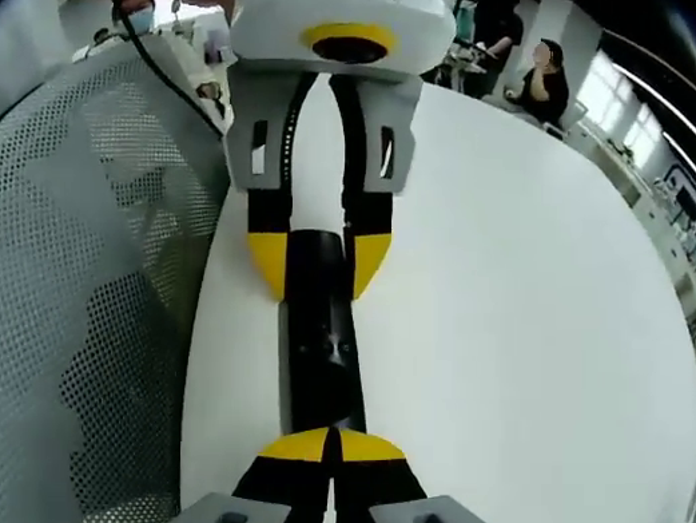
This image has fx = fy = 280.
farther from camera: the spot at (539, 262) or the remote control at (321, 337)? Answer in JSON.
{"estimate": "spot at (539, 262)"}
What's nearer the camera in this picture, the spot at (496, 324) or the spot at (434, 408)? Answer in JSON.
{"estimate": "spot at (434, 408)"}
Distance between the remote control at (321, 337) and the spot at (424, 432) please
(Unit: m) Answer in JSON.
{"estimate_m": 0.085}
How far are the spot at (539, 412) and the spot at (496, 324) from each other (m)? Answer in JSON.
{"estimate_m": 0.081}
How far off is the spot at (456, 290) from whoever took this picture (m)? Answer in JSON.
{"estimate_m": 0.207}
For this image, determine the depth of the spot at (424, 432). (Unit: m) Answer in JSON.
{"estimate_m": 0.140}
